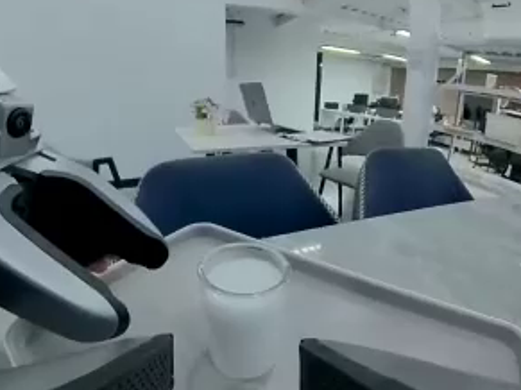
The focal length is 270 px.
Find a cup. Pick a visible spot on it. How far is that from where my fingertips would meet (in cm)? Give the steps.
Where the fingertips would meet: at (218, 333), depth: about 10.7 cm
Cup: at (242, 306), depth: about 14.7 cm
Ahead = object depth - fingertip depth = 14.7 - 10.7 = 4.0 cm
Right of the fingertips: about 1.1 cm
Down from the fingertips: about 0.4 cm
Straight-line distance = sqrt(ahead^2 + right^2 + down^2) = sqrt(4.0^2 + 1.1^2 + 0.4^2) = 4.2 cm
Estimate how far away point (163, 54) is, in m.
2.383
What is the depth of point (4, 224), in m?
0.100
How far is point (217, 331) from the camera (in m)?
0.160
